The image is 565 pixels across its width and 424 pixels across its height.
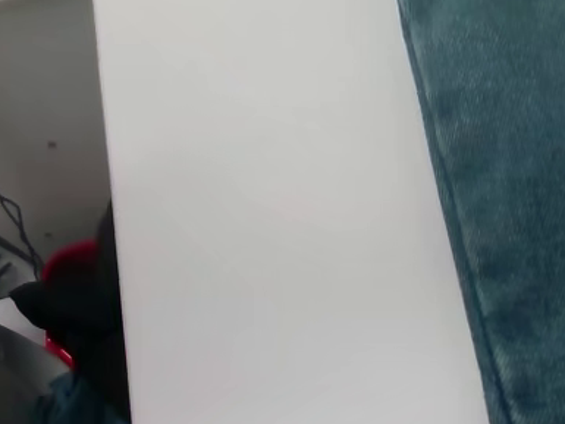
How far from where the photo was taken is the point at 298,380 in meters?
0.238

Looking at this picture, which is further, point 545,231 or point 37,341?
point 37,341

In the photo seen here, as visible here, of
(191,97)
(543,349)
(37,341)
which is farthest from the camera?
(37,341)

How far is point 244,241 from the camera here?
0.262 m

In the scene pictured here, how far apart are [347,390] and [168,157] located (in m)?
0.098

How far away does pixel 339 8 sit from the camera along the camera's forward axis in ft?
0.945

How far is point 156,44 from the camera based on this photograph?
306 millimetres

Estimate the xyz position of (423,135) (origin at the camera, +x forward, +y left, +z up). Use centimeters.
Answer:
(25.8, -4.1, 2.2)

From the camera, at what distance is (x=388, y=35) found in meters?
0.277

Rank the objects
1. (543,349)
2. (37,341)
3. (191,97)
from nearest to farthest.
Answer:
1. (543,349)
2. (191,97)
3. (37,341)

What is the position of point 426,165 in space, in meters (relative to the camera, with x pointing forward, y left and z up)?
(0.254, -0.041, 0.014)

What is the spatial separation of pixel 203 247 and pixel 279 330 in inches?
1.47

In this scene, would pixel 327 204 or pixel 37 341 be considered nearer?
pixel 327 204

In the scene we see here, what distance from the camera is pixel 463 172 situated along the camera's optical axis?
0.803 feet

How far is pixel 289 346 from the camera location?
243mm

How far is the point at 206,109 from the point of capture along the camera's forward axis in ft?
0.943

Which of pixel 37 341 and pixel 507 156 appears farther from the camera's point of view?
pixel 37 341

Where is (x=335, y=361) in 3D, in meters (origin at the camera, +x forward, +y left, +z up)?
(0.237, -0.014, -0.040)

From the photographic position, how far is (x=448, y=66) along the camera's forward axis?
26.0 centimetres

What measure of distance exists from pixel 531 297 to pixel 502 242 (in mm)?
17

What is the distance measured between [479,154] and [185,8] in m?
0.120

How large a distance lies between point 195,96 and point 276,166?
41 millimetres

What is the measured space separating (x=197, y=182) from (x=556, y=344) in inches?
4.71
